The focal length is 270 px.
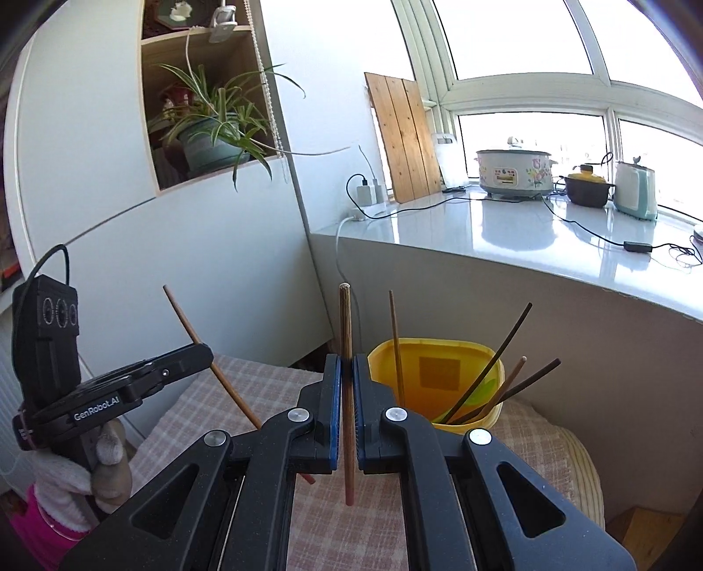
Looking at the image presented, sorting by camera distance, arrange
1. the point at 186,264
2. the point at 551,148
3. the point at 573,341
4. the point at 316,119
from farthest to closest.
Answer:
the point at 551,148 → the point at 316,119 → the point at 186,264 → the point at 573,341

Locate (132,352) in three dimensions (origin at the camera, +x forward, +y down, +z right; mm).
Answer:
(422, 128, -445)

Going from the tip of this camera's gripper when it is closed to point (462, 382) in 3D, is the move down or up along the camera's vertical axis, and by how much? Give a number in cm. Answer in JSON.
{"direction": "down", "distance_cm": 6.9}

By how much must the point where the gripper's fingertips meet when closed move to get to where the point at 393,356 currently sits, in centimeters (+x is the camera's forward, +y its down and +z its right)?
(16.9, 3.8, 5.2)

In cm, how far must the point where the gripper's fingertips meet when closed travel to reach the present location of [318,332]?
63.1

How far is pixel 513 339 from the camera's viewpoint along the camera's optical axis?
0.34 metres

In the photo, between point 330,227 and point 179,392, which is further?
point 330,227

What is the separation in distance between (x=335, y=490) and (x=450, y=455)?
29.0 centimetres

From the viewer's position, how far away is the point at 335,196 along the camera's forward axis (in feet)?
2.18

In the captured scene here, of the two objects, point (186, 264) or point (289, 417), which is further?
point (186, 264)

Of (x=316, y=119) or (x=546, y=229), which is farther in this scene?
(x=316, y=119)

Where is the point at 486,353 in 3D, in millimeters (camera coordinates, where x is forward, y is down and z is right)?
(247, 64, 143)

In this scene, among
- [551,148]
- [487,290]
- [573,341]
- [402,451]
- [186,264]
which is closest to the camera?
[402,451]

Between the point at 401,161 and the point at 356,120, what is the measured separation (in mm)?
203

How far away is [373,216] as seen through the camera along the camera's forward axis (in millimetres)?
681

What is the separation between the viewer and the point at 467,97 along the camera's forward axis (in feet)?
2.56

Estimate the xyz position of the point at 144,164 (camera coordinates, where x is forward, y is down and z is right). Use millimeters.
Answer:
(367, -242, -388)

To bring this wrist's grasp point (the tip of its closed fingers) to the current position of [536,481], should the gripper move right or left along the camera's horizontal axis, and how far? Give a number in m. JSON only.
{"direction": "right", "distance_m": 0.045}

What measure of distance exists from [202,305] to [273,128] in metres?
0.41

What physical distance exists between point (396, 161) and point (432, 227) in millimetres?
365

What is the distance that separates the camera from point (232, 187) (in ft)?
1.64

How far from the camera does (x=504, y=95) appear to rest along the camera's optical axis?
2.187 feet

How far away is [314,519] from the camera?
23.0cm

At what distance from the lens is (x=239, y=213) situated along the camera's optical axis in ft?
1.73

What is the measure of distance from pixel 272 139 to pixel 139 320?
0.48 meters

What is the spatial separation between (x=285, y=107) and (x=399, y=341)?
56.4cm

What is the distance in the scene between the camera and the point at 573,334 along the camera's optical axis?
25.6cm
